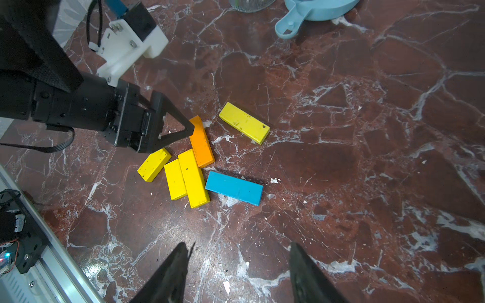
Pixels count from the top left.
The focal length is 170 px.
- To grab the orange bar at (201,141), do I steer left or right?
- left
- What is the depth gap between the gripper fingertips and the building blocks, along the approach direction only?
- 175 millimetres
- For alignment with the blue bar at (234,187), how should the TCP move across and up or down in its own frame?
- left: 6 millimetres / down: 78 millimetres
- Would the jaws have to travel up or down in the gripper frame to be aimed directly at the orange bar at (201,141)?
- down
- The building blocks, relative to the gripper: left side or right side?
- left
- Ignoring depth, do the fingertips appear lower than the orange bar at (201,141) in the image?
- yes
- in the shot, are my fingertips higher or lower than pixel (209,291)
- higher
